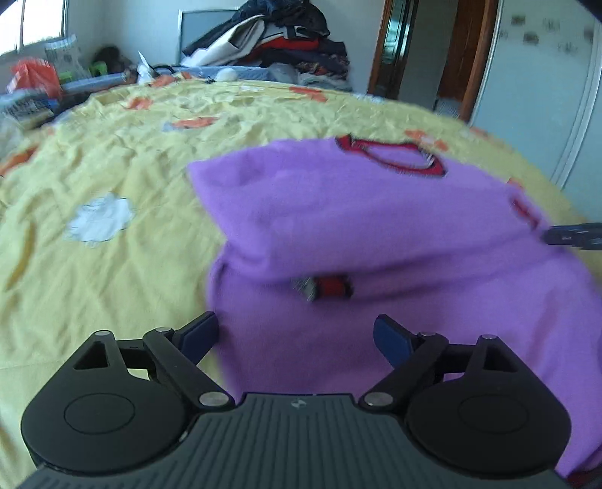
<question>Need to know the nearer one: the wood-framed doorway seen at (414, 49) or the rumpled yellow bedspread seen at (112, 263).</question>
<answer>the rumpled yellow bedspread</answer>
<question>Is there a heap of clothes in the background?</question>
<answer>Yes, there is.</answer>
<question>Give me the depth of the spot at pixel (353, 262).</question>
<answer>around 19.4 centimetres</answer>
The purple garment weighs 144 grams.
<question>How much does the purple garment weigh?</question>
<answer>The purple garment weighs 144 grams.</answer>
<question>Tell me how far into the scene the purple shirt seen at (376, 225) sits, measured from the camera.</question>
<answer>around 23.2 centimetres</answer>
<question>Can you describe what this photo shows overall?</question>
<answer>A purple garment with dark red trim lies partly folded on a yellow patterned bedspread, with black gripper fingers in the foreground. Behind it, dark and light clothes are piled up at the far side of the bed, and bags and other items are cluttered on the left. A doorway with a wooden frame is in the background.</answer>
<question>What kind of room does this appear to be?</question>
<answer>A bedroom</answer>
